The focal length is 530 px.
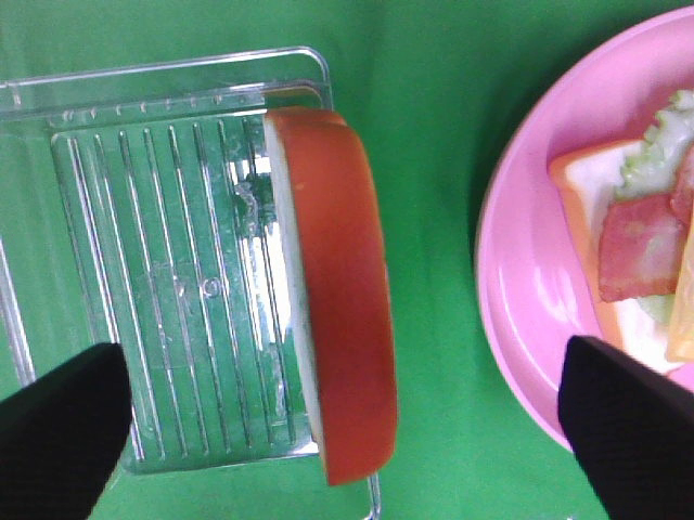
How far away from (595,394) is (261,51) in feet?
0.631

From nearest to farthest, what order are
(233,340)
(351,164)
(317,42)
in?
(351,164)
(317,42)
(233,340)

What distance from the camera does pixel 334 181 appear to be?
0.386ft

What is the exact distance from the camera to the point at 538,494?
0.278m

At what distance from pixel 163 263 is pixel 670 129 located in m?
0.227

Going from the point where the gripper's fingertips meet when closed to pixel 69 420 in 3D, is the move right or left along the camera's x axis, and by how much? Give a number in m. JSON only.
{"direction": "left", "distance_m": 0.049}

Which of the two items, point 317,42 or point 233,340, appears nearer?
point 317,42

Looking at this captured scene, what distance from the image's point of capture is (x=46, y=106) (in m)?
0.239

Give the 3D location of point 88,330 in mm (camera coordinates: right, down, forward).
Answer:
(-122, 45, 257)

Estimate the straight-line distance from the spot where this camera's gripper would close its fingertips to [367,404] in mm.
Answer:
8

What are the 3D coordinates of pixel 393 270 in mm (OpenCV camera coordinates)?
(23, 16, 256)

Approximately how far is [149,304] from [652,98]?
245mm

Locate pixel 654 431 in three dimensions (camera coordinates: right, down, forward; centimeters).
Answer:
(5.2, 3.3, 9.0)

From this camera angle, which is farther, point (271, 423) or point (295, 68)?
point (271, 423)

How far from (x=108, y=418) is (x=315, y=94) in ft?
0.553

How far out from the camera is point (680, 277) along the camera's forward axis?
229 millimetres

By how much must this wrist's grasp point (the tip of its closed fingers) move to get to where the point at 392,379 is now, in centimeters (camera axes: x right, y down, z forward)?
(1.1, 0.1, 0.2)

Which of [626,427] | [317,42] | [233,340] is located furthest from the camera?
[233,340]

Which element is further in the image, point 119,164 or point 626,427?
point 119,164

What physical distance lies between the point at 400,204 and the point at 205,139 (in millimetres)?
94

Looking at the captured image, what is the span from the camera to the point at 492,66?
0.792 feet

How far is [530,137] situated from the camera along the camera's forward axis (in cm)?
23.3

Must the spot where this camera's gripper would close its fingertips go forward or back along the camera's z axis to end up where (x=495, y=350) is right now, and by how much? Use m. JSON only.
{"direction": "forward", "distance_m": 0.109}

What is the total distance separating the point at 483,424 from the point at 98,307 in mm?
196

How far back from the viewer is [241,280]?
0.835ft

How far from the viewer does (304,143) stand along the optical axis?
12.2 centimetres

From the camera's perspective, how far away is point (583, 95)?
232mm
